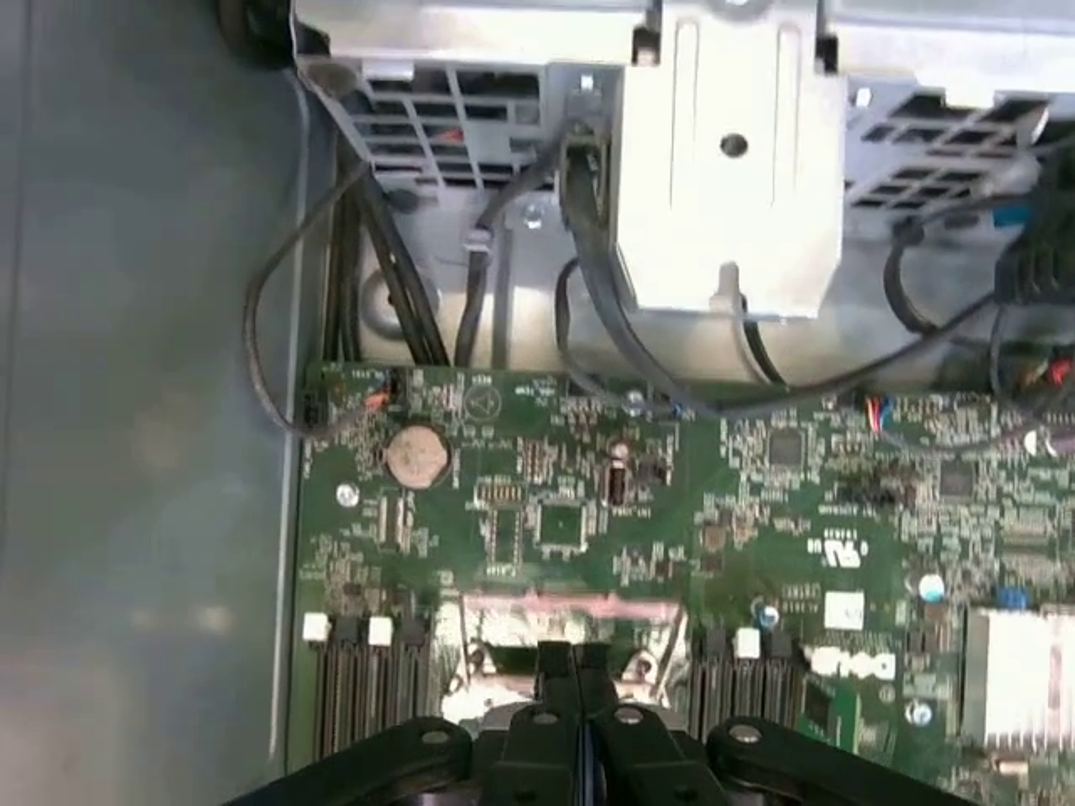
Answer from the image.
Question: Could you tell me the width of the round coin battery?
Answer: 2.0 cm.

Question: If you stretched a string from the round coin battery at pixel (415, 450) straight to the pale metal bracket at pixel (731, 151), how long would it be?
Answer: 13.0 cm.

